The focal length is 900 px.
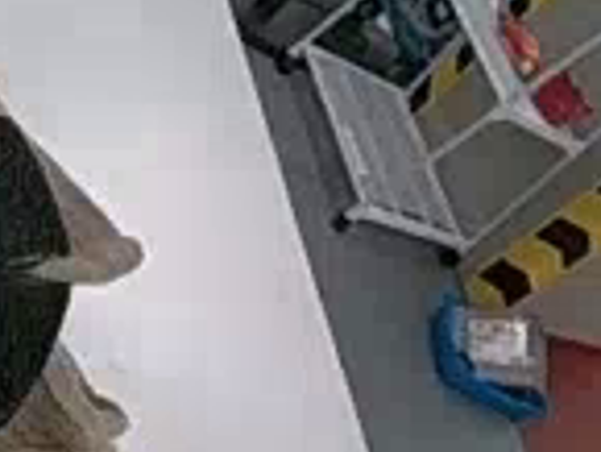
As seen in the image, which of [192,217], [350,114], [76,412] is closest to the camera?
[76,412]

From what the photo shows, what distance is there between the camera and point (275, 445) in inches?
13.89

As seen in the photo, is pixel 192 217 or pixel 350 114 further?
pixel 350 114

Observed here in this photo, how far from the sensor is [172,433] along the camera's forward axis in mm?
325

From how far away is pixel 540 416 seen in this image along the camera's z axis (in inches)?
87.03

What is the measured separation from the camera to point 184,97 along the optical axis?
46.0 centimetres

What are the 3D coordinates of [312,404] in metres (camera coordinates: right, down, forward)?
(0.006, 0.076, 0.382)

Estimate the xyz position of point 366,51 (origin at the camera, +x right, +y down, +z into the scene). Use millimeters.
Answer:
(204, -524, 2737)

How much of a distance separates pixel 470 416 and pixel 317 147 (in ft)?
2.471

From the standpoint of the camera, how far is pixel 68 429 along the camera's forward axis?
28.2 centimetres

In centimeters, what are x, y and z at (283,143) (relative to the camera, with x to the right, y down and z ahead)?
(-3.6, -19.5, 216.1)

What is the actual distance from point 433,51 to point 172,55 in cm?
221.3

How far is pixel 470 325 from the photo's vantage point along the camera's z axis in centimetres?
205.0

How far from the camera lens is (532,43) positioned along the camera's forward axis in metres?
2.065

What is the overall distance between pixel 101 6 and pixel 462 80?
2099mm

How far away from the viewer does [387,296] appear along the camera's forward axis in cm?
206.5

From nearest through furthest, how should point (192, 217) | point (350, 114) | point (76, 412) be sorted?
1. point (76, 412)
2. point (192, 217)
3. point (350, 114)

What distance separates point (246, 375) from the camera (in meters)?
0.367

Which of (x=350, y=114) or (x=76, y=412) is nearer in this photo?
(x=76, y=412)

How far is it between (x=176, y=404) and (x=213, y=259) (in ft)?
0.273

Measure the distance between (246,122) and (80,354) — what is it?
0.196m

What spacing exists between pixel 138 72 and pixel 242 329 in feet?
0.475
